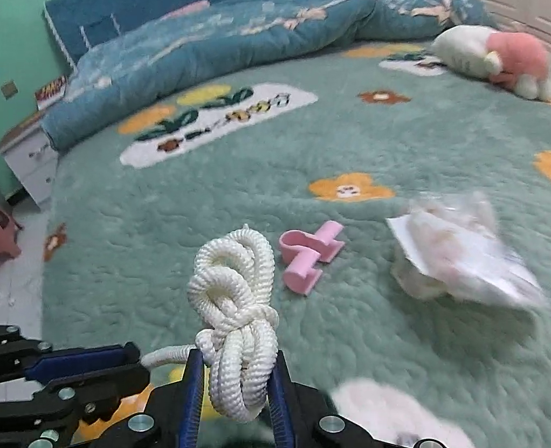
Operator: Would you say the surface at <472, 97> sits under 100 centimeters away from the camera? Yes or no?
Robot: yes
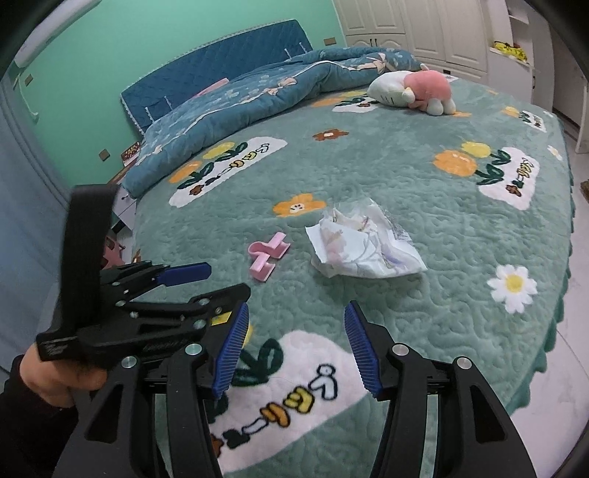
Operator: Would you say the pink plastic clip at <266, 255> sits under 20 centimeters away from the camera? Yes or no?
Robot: no
